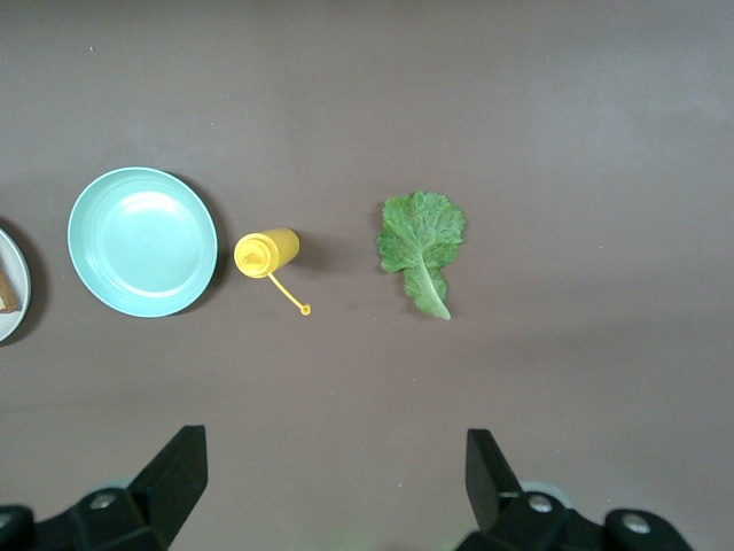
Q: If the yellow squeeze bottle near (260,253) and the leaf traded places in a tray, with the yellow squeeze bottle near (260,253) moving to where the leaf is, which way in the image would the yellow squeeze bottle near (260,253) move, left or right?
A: right
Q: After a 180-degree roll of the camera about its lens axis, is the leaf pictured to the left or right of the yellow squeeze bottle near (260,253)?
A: left
